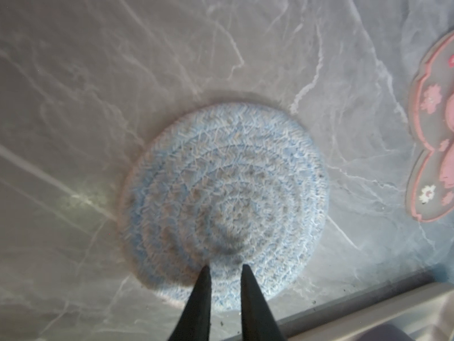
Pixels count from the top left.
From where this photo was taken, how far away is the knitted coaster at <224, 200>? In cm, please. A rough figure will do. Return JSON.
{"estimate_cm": 9}
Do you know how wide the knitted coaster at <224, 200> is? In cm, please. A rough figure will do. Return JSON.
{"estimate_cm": 10}
